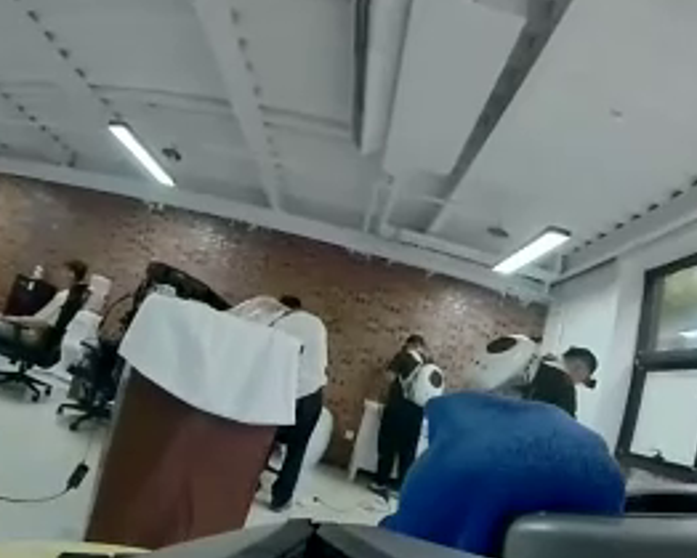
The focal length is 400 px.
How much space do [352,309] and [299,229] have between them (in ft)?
3.74

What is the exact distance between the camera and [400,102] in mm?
2312

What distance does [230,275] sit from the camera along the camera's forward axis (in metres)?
4.53

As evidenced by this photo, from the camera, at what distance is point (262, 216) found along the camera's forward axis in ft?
15.54

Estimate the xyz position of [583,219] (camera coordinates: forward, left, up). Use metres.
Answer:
(3.495, -2.161, 0.585)

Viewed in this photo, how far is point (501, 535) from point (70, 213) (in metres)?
5.83

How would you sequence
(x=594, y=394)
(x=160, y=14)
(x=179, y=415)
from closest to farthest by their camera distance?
(x=179, y=415) → (x=160, y=14) → (x=594, y=394)

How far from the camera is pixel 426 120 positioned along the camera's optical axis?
240.6 cm

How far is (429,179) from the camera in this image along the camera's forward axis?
352.2 centimetres

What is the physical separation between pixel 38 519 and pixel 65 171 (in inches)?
192.27

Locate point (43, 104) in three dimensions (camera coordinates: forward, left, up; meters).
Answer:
(3.590, 3.262, 2.032)

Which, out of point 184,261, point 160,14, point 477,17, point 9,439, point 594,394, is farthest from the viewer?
point 184,261

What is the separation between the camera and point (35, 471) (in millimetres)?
1670

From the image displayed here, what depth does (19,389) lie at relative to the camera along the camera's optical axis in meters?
2.83

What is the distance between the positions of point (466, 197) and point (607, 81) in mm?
1828

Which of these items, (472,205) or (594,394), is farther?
(472,205)

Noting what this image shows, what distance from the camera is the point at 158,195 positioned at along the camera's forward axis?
4.70 metres

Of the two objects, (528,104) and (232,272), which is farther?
(232,272)

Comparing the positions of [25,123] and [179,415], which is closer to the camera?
[179,415]

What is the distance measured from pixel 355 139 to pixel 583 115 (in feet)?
5.06

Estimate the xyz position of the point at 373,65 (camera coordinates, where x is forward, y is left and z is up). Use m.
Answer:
(2.077, -0.148, 1.153)

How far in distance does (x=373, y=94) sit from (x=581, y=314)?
304.6cm

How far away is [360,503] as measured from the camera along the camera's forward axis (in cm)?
290.5
